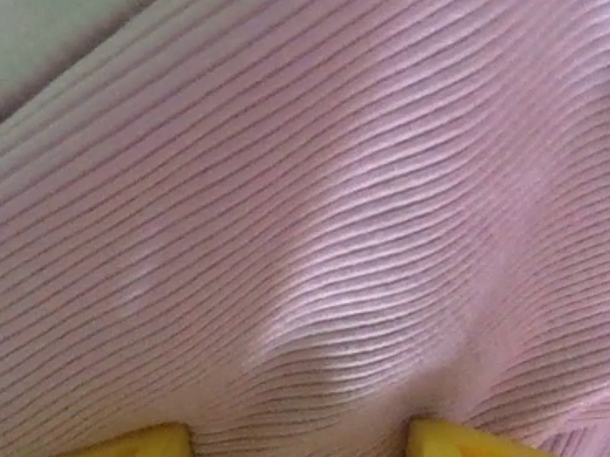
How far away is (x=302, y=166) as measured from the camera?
73mm

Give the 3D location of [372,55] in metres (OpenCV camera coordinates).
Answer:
(0.007, -0.018, 0.068)

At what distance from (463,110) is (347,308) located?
2.8 cm

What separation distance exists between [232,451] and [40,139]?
0.162 feet

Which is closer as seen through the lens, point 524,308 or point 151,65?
point 151,65

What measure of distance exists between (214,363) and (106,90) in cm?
3.6

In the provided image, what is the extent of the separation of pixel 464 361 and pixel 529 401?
0.049 feet

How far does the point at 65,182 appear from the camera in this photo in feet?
0.227

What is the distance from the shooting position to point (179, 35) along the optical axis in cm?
6.6

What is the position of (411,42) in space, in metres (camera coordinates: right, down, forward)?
(0.011, -0.019, 0.068)

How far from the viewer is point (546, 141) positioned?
8.1cm

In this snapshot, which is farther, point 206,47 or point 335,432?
point 335,432

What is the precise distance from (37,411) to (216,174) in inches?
1.49

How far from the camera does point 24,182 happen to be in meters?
0.069

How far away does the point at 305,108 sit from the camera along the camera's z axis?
0.229ft

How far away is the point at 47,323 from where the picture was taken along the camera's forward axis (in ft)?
0.247

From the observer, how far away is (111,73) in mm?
67

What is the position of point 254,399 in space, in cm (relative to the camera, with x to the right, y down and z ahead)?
(-0.7, 2.3, 8.7)

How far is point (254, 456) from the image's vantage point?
0.295 feet

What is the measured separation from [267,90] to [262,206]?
0.044 feet
